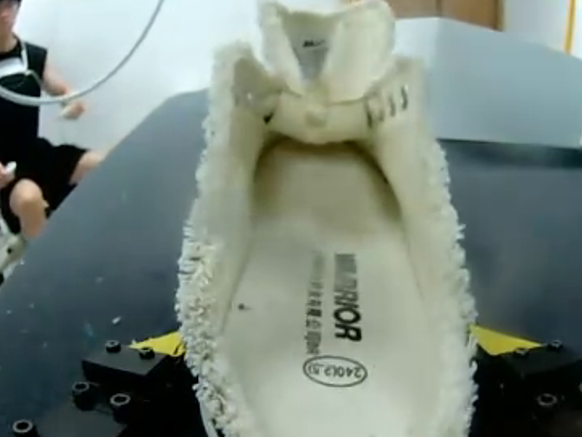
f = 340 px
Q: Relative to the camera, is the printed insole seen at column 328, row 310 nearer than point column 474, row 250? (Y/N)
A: Y.
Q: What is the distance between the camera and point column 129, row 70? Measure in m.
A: 1.402 m.
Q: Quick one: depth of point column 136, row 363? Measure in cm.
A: 7.6 cm.
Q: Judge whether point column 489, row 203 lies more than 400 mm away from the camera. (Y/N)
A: N.
